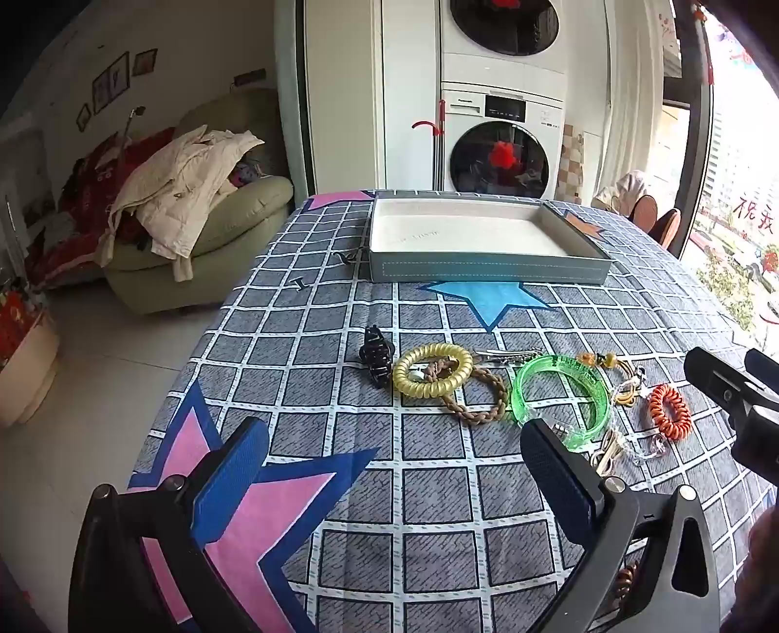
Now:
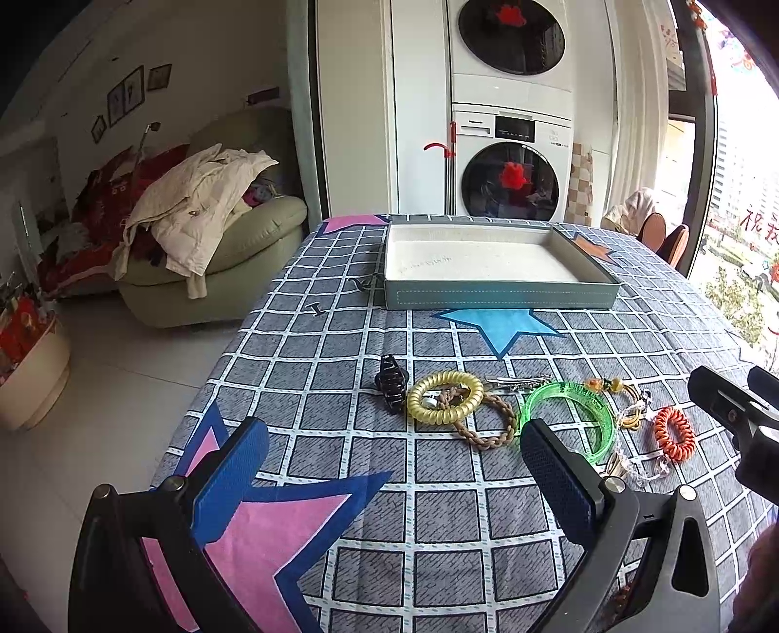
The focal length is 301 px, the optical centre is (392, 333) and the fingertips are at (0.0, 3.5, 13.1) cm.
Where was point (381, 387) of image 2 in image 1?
[365, 360]
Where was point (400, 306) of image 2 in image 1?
[386, 278]
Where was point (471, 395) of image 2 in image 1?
[459, 367]
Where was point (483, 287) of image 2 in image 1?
[471, 259]
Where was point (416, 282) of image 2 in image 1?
[402, 254]
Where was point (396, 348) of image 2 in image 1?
[381, 320]
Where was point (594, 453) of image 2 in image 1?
[588, 429]
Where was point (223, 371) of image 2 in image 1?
[205, 349]
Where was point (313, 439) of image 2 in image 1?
[295, 416]
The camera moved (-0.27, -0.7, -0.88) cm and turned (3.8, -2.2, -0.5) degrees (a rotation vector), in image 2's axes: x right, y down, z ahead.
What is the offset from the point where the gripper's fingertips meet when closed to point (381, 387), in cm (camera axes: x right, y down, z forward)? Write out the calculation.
In image 1: (365, 360)
Lens distortion: small
Without the rotation = (365, 360) rotated by (-3.8, 2.2, 0.5) degrees = (376, 380)
Disparity in y = 380 - 387 = -7 px, too small to triangulate
Depth ≈ 23.1 cm
Right of the camera = (x - centre x) * depth / focal length = (381 - 392) * 23.1 / 301 = -0.8 cm
Down from the camera = (y - centre y) * depth / focal length = (387 - 333) * 23.1 / 301 = 4.1 cm
From the fingertips = (right, down, depth) - fingertips = (-0.8, 4.1, 23.1) - (0.0, 3.5, 13.1) = (-0.8, 0.6, 10.0) cm
Is that point where the fingertips would close? no
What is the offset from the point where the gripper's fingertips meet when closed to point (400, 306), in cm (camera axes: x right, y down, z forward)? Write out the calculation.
In image 1: (386, 278)
Lens distortion: small
Without the rotation = (386, 278) rotated by (-3.8, 2.2, 0.5) degrees = (398, 298)
Disparity in y = 298 - 306 = -8 px, too small to triangulate
Depth ≈ 31.5 cm
Right of the camera = (x - centre x) * depth / focal length = (400 - 392) * 31.5 / 301 = 0.8 cm
Down from the camera = (y - centre y) * depth / focal length = (306 - 333) * 31.5 / 301 = -2.8 cm
From the fingertips = (right, down, depth) - fingertips = (0.8, -2.8, 31.5) - (0.0, 3.5, 13.1) = (0.8, -6.3, 18.4) cm
Is that point where the fingertips would close? no
